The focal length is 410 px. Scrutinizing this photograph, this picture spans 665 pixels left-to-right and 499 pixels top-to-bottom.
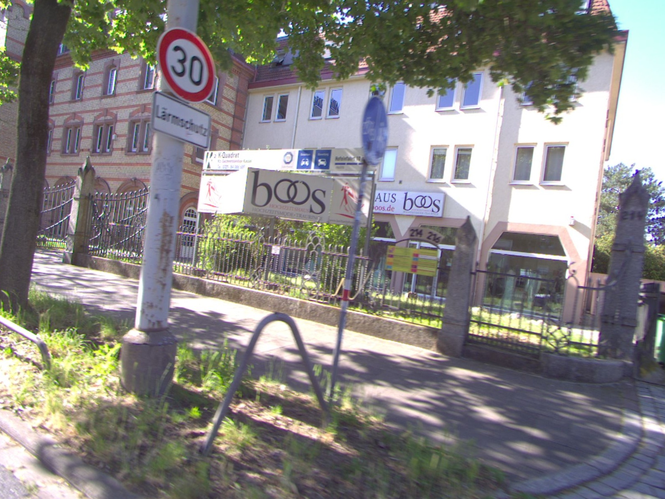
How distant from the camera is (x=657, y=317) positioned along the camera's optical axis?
6254 mm

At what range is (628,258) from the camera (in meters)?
5.66

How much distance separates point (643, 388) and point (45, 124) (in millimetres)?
8564

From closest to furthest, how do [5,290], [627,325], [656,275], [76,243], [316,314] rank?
[5,290] < [627,325] < [316,314] < [76,243] < [656,275]

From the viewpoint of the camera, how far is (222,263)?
497 inches

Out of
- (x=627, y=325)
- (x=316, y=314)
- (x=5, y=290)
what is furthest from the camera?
(x=316, y=314)

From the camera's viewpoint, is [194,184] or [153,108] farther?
[194,184]

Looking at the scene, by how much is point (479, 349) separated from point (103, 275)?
9550mm

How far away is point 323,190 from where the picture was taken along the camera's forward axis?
9.43 m

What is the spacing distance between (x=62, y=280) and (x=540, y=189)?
51.2ft

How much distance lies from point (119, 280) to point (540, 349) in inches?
369

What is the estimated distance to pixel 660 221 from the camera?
3884 cm

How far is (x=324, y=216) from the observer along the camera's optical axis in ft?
30.9

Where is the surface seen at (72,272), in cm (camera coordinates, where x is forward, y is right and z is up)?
(1093, -680, -58)

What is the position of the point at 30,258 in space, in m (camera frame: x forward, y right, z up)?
(5.41, -3.90, -0.11)

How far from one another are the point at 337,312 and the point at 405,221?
1180 centimetres

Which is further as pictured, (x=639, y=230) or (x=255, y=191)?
(x=255, y=191)

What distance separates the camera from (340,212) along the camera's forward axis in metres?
9.31

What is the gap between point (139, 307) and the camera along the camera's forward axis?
736 centimetres

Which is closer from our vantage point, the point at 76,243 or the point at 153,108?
the point at 153,108

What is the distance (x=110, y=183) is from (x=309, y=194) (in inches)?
695

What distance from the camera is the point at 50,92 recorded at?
18.3ft

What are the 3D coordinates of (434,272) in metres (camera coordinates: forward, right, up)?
(6.56, 1.65, -0.36)
